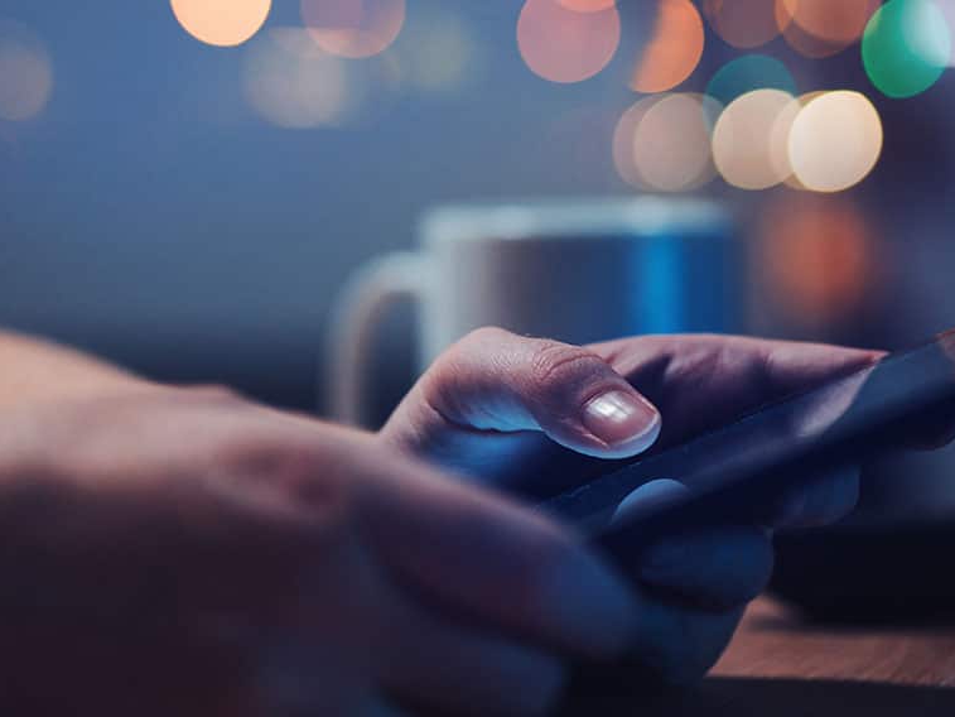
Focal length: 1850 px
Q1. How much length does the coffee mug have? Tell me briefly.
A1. I'd guess 10.9 cm.

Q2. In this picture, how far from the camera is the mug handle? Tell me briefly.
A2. Approximately 55.0 cm.

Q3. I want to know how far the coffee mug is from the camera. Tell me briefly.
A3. I'd estimate 47.8 cm.

